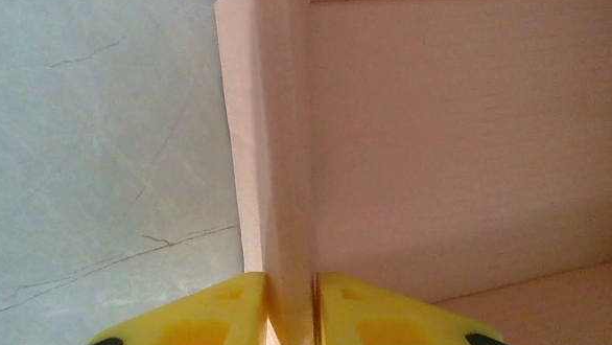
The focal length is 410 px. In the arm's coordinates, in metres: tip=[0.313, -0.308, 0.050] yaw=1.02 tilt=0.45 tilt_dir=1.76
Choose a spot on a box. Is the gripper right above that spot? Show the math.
Box: pixel (423, 47)
Where the gripper would land: (292, 293)
Gap right in the picture ≈ 0.050 m
Gap up in the picture ≈ 0.056 m
Picture right, in the arm's axes = (cos(yaw), sin(yaw)) = (cos(1.02), sin(1.02)) = (0.523, 0.852)
Picture up, in the arm's axes = (-sin(yaw), cos(yaw)) = (-0.852, 0.523)
Move = gap right × picture right + gap up × picture up = 0.050 × (0.523, 0.852) + 0.056 × (-0.852, 0.523) = (-0.022, 0.072) m
New position = tip + move = (0.313, -0.308) + (-0.022, 0.072) = (0.291, -0.236) m
Length of the move = √((-0.022)² + 0.072²) = 0.075 m
Lined up (within 0.02 m)? 0.075 ≥ 0.02, so no
